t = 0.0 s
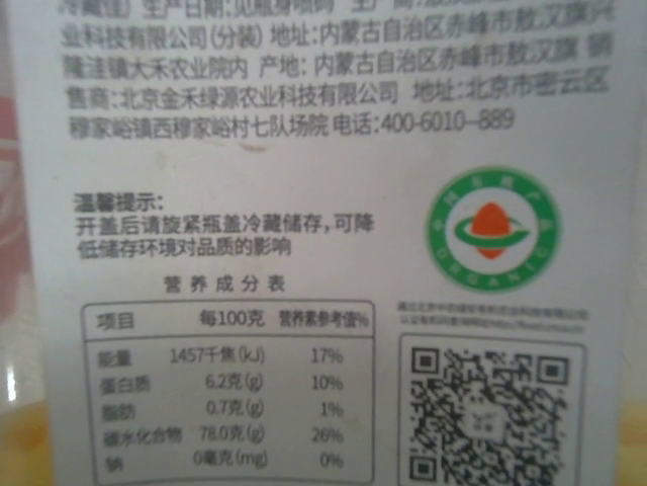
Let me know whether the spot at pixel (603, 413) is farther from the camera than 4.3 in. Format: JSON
{"estimate": false}
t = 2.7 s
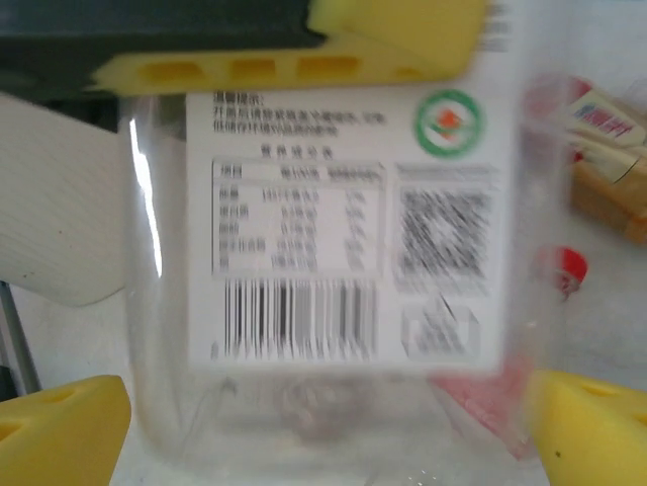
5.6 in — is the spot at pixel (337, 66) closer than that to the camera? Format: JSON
{"estimate": true}
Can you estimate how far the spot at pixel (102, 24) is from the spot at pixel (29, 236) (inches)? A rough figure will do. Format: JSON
{"estimate_in": 16}
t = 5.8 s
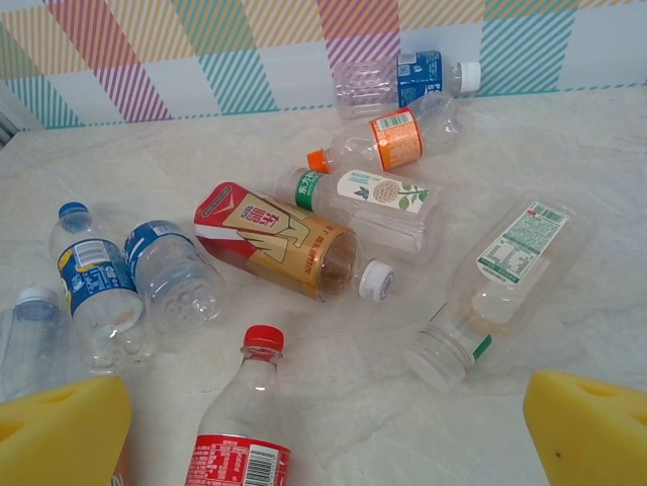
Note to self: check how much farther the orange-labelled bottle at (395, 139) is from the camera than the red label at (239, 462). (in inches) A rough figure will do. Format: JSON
{"estimate_in": 6}
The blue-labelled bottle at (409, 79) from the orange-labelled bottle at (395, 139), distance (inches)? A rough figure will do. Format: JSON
{"estimate_in": 4}
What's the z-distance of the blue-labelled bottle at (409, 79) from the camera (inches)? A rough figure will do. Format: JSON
{"estimate_in": 17}
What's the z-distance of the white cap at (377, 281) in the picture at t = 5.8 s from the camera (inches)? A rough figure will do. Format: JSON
{"estimate_in": 12}
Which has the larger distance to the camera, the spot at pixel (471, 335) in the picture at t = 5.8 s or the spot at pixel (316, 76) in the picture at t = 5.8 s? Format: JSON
{"estimate": "spot at pixel (316, 76) in the picture at t = 5.8 s"}
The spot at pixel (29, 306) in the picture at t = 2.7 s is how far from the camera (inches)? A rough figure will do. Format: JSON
{"estimate_in": 20}
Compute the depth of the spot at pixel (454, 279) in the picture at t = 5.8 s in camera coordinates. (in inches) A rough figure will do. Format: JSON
{"estimate_in": 11}
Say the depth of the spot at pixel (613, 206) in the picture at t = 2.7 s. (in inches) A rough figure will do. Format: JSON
{"estimate_in": 10}
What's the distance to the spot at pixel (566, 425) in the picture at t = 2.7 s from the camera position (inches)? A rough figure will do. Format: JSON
{"estimate_in": 3}
